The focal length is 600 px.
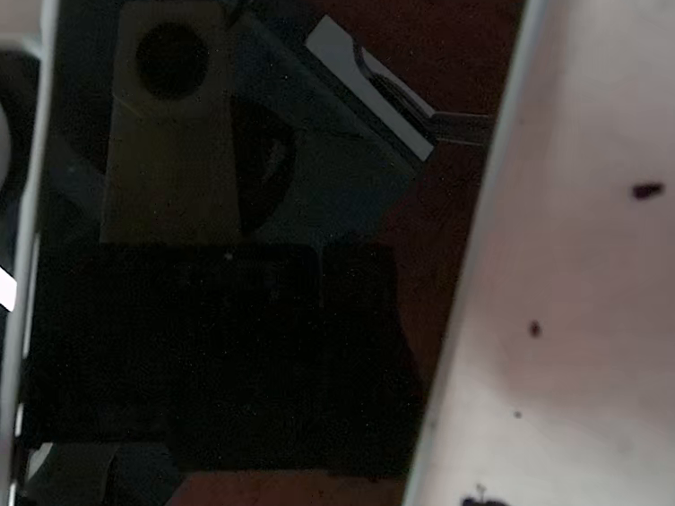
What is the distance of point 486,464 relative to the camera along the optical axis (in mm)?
137

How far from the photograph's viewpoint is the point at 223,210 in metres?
0.10

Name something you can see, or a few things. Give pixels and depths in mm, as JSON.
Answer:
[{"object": "pale-cased phone", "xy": [278, 193], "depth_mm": 101}]

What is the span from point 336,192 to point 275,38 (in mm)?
25

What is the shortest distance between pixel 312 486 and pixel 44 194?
6.8cm

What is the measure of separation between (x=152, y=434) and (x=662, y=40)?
0.345ft

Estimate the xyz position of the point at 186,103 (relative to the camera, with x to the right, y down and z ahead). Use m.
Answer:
(-0.024, -0.023, 0.094)

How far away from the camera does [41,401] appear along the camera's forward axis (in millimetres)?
100

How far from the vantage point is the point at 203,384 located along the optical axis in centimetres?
10.5

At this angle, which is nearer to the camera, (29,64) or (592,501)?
(29,64)

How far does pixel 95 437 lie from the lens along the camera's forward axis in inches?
4.09

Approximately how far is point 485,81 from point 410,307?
36 millimetres

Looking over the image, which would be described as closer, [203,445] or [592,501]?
[203,445]

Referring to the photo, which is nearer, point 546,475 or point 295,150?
point 295,150

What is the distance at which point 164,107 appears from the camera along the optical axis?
0.09m

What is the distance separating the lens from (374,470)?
11.6cm

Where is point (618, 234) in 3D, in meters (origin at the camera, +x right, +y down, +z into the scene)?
(0.047, -0.004, 0.125)

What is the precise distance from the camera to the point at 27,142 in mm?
93
